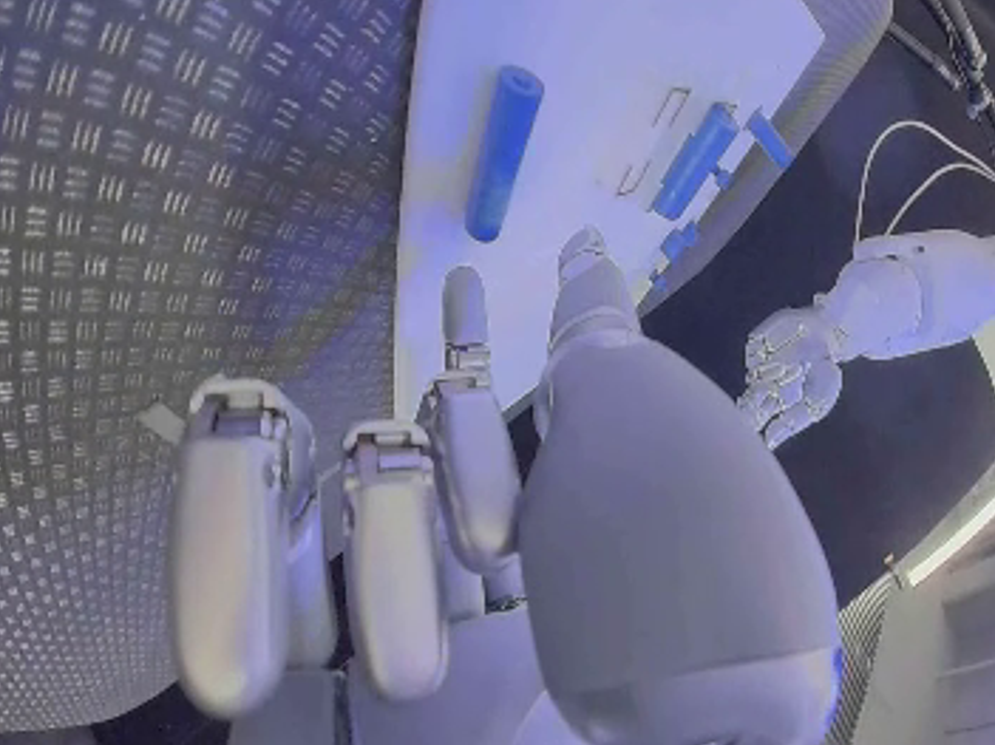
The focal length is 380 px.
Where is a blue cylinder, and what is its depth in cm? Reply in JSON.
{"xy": [517, 97], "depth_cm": 9.5}
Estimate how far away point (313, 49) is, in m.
0.064
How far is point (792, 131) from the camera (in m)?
0.440
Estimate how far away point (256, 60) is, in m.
0.056
